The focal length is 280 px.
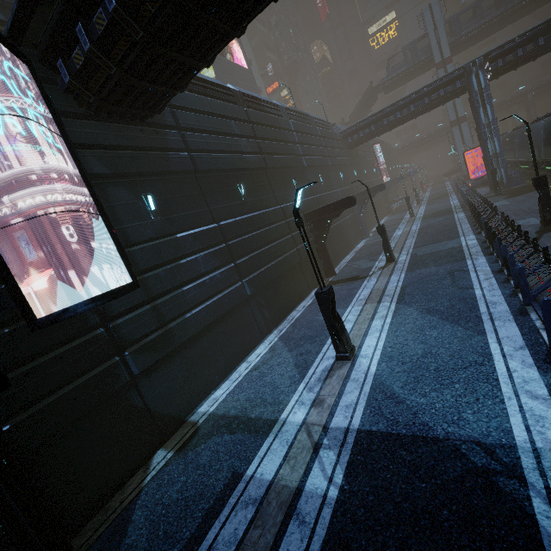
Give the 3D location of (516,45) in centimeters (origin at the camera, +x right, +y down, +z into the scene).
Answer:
(2027, -1940, 2320)

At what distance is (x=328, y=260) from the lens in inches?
782

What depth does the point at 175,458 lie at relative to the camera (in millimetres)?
7621

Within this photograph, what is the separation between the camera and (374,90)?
50469 mm

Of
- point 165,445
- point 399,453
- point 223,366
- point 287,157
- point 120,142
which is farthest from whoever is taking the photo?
point 287,157

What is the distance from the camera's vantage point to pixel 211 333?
10.9m

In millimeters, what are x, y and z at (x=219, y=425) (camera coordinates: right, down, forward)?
(-1695, 4516, 8281)

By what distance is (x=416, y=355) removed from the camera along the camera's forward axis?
7.95 m

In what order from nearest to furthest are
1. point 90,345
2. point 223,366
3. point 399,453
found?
point 399,453 < point 90,345 < point 223,366

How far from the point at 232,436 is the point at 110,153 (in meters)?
9.47

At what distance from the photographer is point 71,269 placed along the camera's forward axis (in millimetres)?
7359

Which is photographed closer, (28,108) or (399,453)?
(399,453)

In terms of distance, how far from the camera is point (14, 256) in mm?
6648

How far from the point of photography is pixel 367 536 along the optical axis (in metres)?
4.25

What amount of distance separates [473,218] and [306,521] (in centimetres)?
2332

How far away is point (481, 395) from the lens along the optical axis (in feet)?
19.3

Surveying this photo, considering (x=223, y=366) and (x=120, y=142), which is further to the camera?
(x=223, y=366)

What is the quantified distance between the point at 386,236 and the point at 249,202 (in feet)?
29.2

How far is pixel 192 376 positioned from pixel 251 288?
15.9 feet

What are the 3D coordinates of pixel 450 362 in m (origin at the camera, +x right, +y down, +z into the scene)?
(4.55, 2.27, 7.16)

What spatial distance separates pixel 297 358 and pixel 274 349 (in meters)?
1.73

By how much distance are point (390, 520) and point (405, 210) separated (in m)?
42.3

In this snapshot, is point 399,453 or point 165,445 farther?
point 165,445
